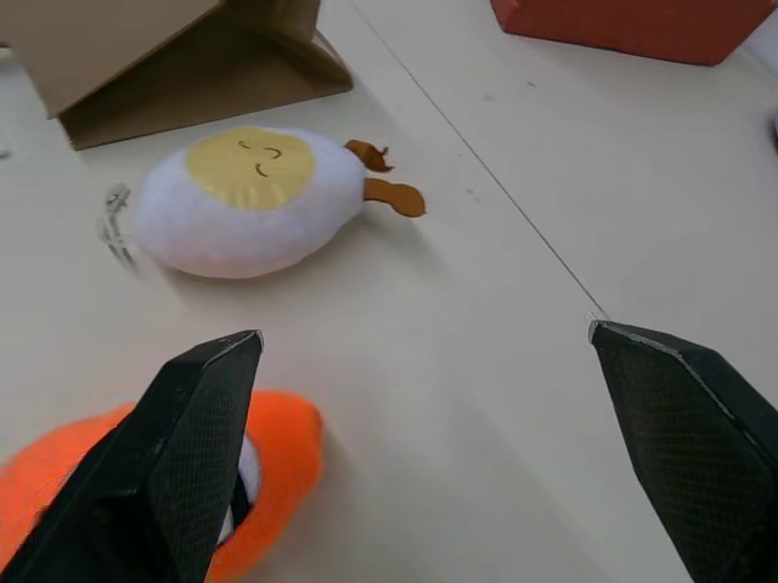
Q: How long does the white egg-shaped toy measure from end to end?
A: 0.126 m
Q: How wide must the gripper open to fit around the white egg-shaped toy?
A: 0.066 m
